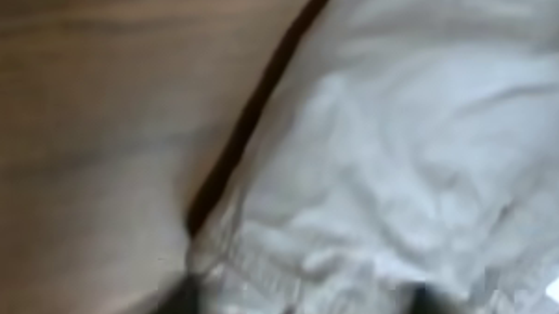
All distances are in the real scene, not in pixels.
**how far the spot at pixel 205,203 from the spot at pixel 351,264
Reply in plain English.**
It's about 0.089 m.

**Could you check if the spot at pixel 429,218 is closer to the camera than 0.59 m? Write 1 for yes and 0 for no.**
1

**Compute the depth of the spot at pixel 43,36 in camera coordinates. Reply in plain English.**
0.287 m.

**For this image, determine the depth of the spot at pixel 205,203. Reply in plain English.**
Estimated at 0.343 m.

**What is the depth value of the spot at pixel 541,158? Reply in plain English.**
Looks like 0.323 m.

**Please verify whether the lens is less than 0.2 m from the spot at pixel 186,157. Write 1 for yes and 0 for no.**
0

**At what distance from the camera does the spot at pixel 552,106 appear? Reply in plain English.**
Looks like 0.314 m.

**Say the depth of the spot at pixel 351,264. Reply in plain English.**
Estimated at 0.310 m.

